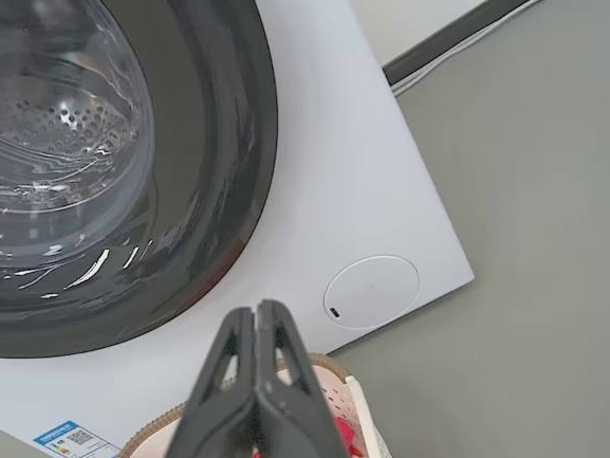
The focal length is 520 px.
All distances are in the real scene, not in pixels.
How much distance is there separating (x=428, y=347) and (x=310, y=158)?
10.61 inches

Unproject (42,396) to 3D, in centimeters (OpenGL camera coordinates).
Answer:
(-31.1, -20.0, -58.9)

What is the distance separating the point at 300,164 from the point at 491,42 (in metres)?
0.571

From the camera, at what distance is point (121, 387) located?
606 mm

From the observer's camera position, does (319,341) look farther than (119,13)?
Yes

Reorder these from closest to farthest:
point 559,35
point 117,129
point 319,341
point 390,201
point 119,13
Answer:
point 119,13 → point 117,129 → point 390,201 → point 319,341 → point 559,35

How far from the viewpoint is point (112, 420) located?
64.2cm

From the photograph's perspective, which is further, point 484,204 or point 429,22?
point 429,22

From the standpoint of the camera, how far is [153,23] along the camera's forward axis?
351mm

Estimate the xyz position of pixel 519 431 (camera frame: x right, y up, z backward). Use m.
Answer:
(0.196, -0.186, -0.498)

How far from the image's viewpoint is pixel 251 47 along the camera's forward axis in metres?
0.364

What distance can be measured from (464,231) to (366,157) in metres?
0.248

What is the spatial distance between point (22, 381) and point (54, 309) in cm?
15.1

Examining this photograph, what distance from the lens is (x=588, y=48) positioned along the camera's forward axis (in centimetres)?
76.4

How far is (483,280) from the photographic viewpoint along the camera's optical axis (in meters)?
0.618

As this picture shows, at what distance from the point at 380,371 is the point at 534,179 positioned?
0.999 feet

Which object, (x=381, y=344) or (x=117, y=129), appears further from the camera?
(x=381, y=344)

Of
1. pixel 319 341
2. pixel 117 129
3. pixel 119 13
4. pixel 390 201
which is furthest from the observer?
pixel 319 341

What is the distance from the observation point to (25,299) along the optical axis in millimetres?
480

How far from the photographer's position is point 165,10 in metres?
0.345

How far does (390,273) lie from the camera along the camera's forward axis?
582 mm

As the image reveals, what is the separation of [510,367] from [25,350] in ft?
1.602

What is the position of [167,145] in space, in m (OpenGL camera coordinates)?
(-0.110, 0.067, -0.411)
